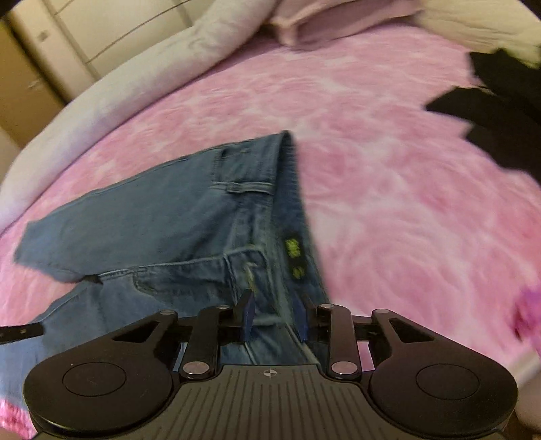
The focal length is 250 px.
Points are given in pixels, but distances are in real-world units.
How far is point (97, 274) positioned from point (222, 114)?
34.6cm

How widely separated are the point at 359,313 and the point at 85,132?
81.3cm

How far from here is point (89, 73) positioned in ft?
4.13

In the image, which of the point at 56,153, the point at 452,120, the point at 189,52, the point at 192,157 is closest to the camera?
the point at 452,120

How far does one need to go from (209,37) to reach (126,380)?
721 millimetres

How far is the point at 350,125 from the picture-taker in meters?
0.31

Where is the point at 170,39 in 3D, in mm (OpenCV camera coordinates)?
(-358, -729, 665)

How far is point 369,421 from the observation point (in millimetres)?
40

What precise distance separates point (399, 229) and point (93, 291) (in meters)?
0.37

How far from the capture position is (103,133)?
589 mm

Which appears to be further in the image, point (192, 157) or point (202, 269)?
point (192, 157)

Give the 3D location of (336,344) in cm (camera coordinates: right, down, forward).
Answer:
(2.0, 3.1, 7.1)

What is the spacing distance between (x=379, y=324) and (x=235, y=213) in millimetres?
211

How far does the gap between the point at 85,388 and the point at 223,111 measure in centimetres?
48.3

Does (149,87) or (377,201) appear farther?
(149,87)

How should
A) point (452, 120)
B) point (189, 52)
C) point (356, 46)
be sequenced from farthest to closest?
1. point (189, 52)
2. point (356, 46)
3. point (452, 120)

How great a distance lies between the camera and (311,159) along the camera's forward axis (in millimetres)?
300

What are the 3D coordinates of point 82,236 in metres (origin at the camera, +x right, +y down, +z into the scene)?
(-0.357, -0.008, 0.396)

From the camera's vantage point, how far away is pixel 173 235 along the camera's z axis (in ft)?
0.96

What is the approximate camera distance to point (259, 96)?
426mm

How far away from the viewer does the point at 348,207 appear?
248mm

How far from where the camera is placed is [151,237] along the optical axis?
310 millimetres

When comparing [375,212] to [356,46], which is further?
[356,46]
